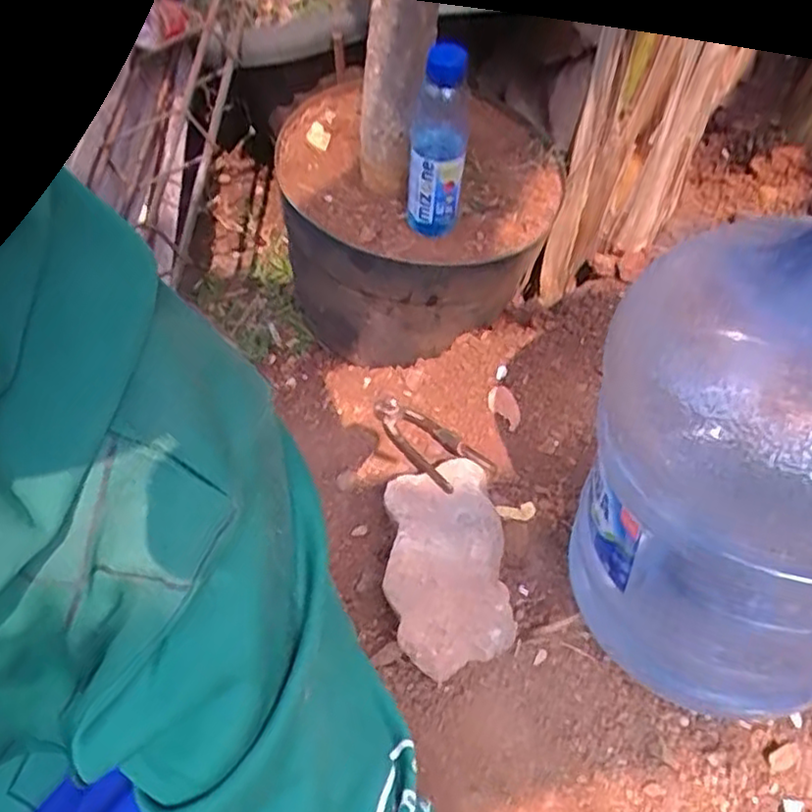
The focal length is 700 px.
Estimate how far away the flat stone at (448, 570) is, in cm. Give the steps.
Edge pixels: (413, 473), (443, 683)
Actual size ≈ 21.5 cm
Size in pixels = √((443 - 413)² + (683 - 473)²) = 212 px
Depth = focal length × actual size / size in pixels = 700 × 21.5 / 212 = 71.0 cm
